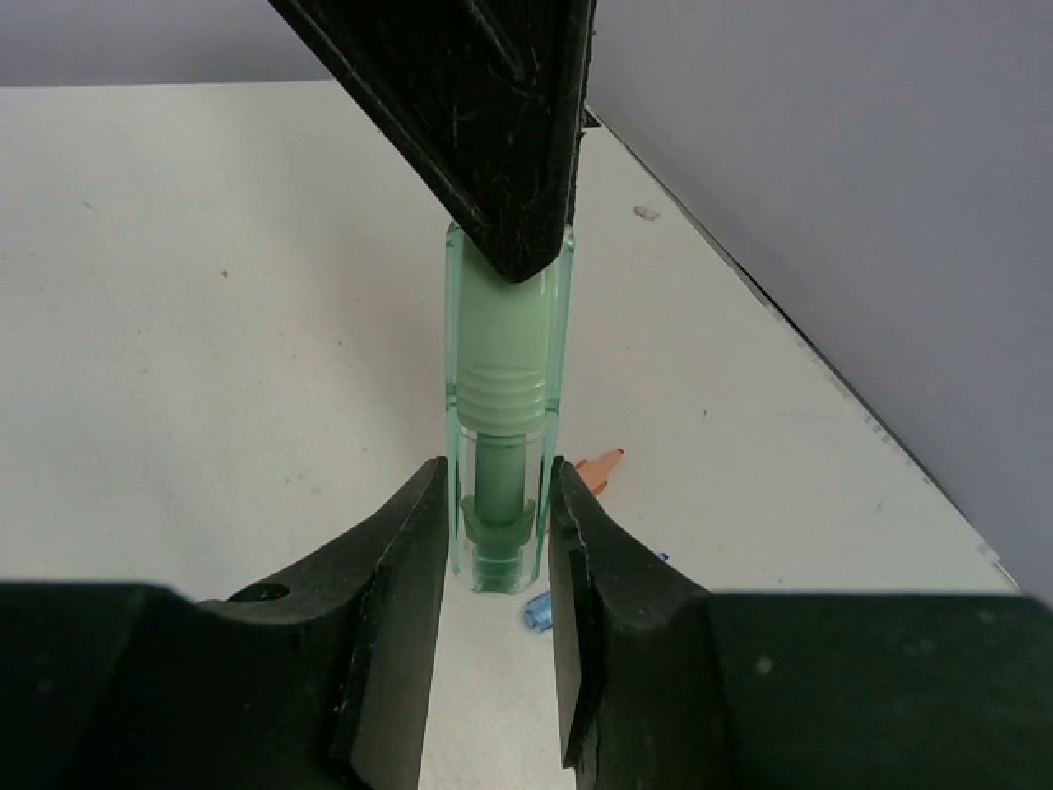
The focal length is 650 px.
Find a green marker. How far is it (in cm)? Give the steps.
Position in the image: (505, 329)
Endpoints: (446, 407), (558, 412)
Size in the image = sqrt((558 - 446)^2 + (412 - 407)^2) = 112 px
Physical size ≈ 2.4 cm
Depth = focal length * physical size / size in the image = 650 * 2.4 / 112 = 13.9 cm
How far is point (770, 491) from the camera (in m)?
0.532
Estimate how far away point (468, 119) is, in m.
0.112
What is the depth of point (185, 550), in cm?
37.2
